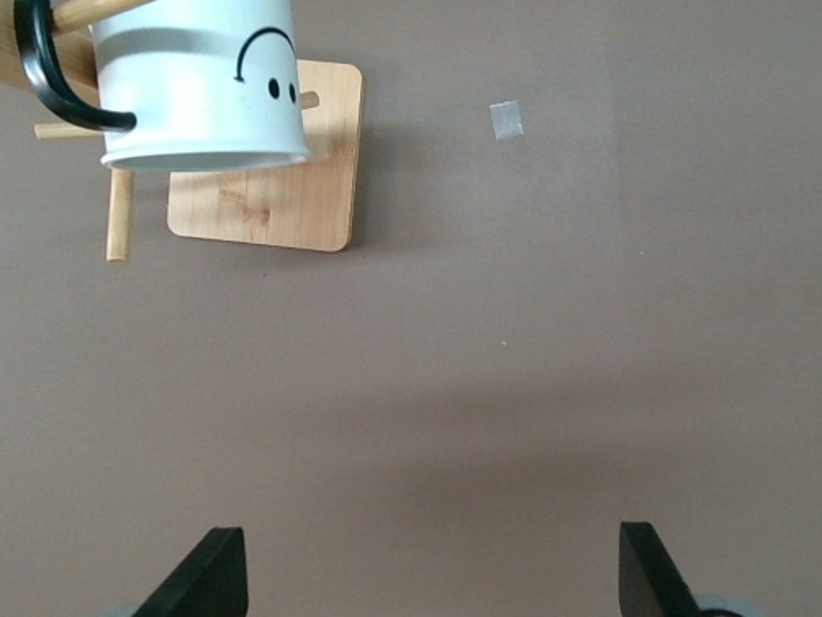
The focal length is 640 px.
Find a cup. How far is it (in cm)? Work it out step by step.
Location: (197, 64)
Edges: (28, 78), (293, 44)
Size in the image = √((293 − 28)² + (78 − 44)²) = 267 px
Real size ≈ 10.5 cm
Distance from the camera = focal length × real size ÷ size in the image = 640 × 10.5 ÷ 267 = 25.2 cm
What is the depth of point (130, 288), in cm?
57.0
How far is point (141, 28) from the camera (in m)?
0.25
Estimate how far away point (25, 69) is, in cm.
23.9
